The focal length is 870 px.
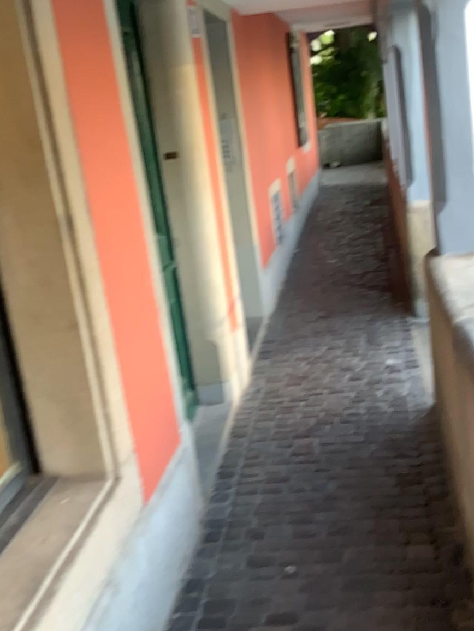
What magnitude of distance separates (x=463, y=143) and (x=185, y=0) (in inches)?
65.5

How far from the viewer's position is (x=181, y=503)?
2.95 meters

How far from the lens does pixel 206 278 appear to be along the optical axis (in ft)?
13.9

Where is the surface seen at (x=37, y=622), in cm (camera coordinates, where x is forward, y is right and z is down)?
(177, -41, 63)

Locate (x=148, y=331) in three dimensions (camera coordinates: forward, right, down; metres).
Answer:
(2.81, -0.28, 0.05)

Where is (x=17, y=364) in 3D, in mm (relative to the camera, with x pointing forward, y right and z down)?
(2263, -570, 128)

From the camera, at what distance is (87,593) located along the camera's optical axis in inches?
78.7

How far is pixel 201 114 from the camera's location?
14.4ft

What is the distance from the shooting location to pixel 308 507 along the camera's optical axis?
3152 mm

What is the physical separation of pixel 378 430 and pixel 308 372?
901 millimetres

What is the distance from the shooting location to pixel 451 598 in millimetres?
2478

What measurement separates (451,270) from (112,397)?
1.55m

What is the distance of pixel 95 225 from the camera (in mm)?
2355

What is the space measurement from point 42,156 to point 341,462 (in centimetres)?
193

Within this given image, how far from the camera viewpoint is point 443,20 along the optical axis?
339cm

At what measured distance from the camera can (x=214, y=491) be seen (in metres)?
3.39
